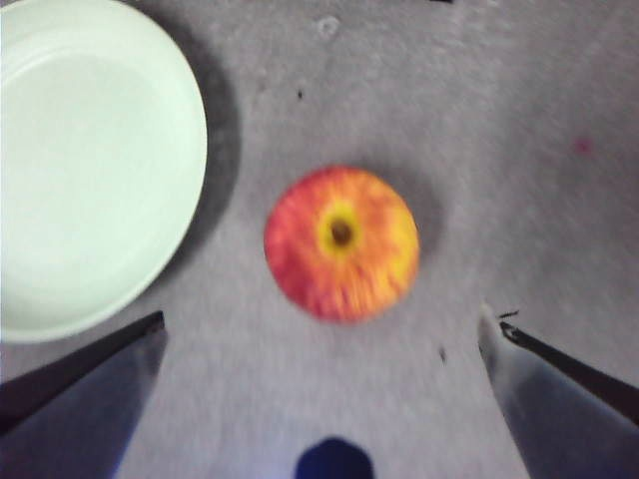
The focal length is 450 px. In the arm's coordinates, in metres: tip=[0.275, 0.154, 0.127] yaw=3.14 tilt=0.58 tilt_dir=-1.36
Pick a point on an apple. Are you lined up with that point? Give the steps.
Apple: at (341, 242)
Where the gripper would land: (345, 326)
Error right in the picture ≈ -0.001 m
Error up in the picture ≈ 0.035 m
Picture right, in the arm's axes = (cos(yaw), sin(yaw)) = (cos(3.14), sin(3.14)) = (-1.000, 0.002)
Picture up, in the arm's axes = (-sin(yaw), cos(yaw)) = (-0.002, -1.000)
Move = error right × picture right + error up × picture up = -0.001 × (-1.000, 0.002) + 0.035 × (-0.002, -1.000) = (0.001, -0.035) m
Target = tip + move = (0.275, 0.154) + (0.001, -0.035) = (0.276, 0.119) m
Length of the move = √(0.001² + (-0.035)²) = 0.035 m
Lined up (within 0.02 m)? 0.035 ≥ 0.02, so no
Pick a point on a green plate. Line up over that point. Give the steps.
Green plate: at (91, 170)
Where the gripper would land: (345, 326)
Error right in the picture ≈ -0.161 m
Error up in the picture ≈ 0.093 m
Picture right, in the arm's axes = (cos(yaw), sin(yaw)) = (cos(3.14), sin(3.14)) = (-1.000, 0.002)
Picture up, in the arm's axes = (-sin(yaw), cos(yaw)) = (-0.002, -1.000)
Move = error right × picture right + error up × picture up = -0.161 × (-1.000, 0.002) + 0.093 × (-0.002, -1.000) = (0.161, -0.093) m
Target = tip + move = (0.275, 0.154) + (0.161, -0.093) = (0.436, 0.061) m
Length of the move = √(0.161² + (-0.093)²) = 0.186 m
Lined up to begin with (within 0.02 m)? 0.186 ≥ 0.02, so no
